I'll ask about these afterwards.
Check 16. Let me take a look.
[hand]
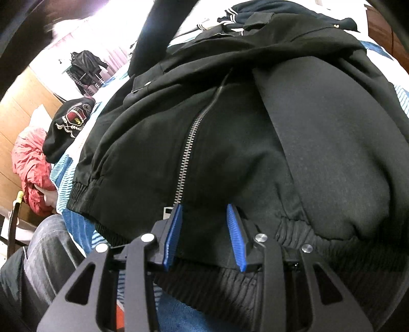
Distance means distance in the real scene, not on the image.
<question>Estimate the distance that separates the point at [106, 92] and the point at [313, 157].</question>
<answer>My estimate is 36.9 in.</answer>
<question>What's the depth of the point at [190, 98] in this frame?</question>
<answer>Estimated at 7.9 in.</answer>
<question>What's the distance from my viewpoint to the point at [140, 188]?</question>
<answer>Its depth is about 5.4 in.</answer>
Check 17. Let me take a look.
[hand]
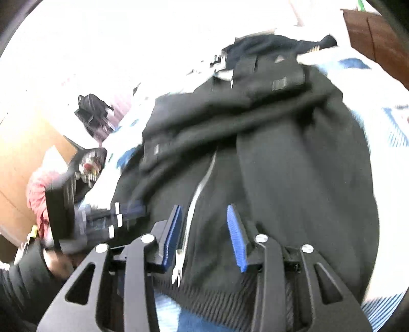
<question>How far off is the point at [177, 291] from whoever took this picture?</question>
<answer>About 5.7 in.</answer>
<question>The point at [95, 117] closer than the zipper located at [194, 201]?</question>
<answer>No.</answer>
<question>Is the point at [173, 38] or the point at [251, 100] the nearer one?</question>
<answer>The point at [251, 100], by the look of it.</answer>
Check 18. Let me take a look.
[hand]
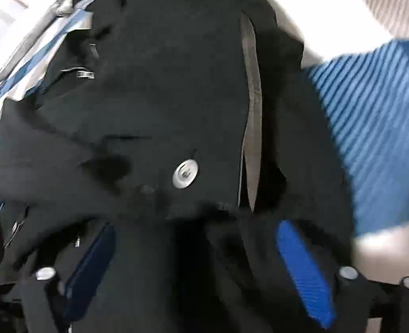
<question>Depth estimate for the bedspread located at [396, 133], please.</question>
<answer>The bedspread located at [396, 133] sits about 4.6 in away.</answer>
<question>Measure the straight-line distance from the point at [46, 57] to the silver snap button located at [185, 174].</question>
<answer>Close to 31.9 in.</answer>
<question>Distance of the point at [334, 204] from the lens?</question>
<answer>It's 4.8 in away.</answer>
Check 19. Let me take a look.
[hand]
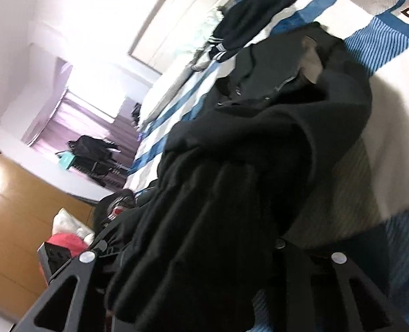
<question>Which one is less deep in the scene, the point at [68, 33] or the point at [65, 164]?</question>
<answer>That would be the point at [68, 33].</answer>
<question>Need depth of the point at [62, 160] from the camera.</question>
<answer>Approximately 98.7 in.</answer>
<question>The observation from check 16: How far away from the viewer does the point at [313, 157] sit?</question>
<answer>I'd estimate 3.7 in.</answer>
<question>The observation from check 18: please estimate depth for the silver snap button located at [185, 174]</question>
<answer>It's roughly 6.1 in from the lens.</answer>
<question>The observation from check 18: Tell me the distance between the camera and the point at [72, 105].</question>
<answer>It's 9.9 in away.</answer>
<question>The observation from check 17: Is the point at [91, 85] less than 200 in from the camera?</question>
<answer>Yes.</answer>
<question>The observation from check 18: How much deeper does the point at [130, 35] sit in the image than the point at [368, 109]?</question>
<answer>The gap is 4.0 in.</answer>
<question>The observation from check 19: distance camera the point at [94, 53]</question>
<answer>Approximately 80.0 in.</answer>
